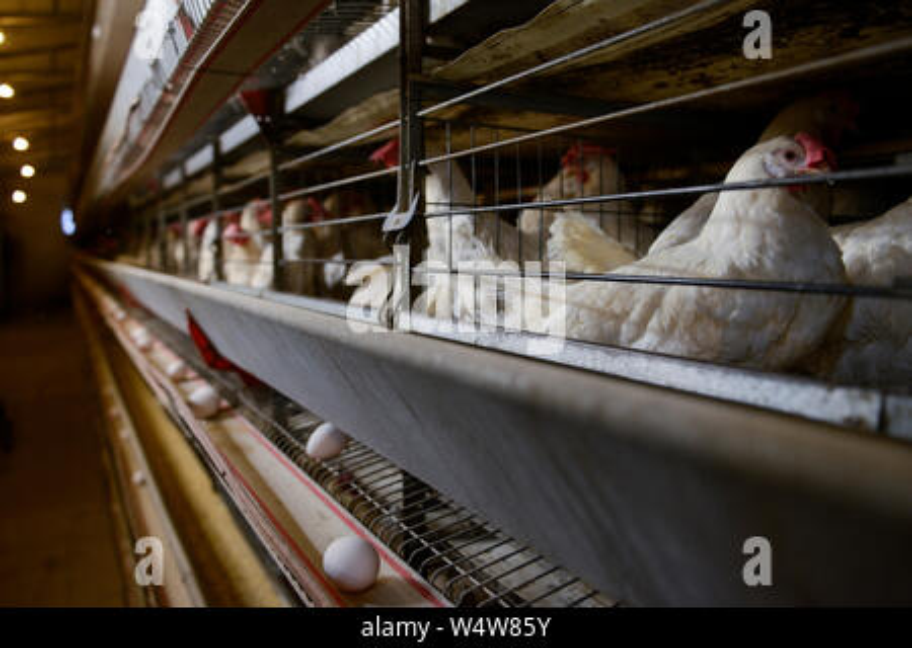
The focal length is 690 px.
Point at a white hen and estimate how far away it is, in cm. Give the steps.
Pixel: (726, 256)
Edges: (570, 337), (823, 223)
Apparent size = √((823 − 570)² + (337 − 223)²) = 277 px
Physical size ≈ 23.0 cm
Distance from the camera = focal length × physical size ÷ apparent size = 690 × 23.0 ÷ 277 = 57.3 cm
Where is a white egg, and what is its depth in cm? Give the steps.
Pixel: (351, 563)
Edges: (329, 545), (375, 582)
Apparent size = √((375 − 329)² + (582 − 545)²) = 59 px
Physical size ≈ 5.7 cm
Distance from the camera = focal length × physical size ÷ apparent size = 690 × 5.7 ÷ 59 = 66.7 cm
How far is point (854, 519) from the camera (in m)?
0.29
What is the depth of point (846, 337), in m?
0.61
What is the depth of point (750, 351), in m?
0.55
